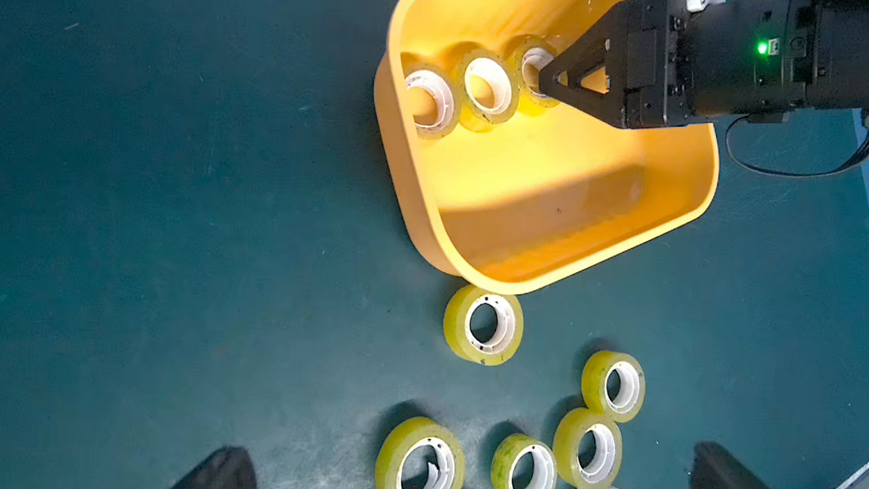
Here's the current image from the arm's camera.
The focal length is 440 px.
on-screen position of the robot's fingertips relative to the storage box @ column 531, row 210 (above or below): Below.
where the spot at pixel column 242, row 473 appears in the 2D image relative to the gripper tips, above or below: Below.
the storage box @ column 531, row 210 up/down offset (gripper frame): Down 6.5 cm.
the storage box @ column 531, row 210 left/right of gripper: Right.
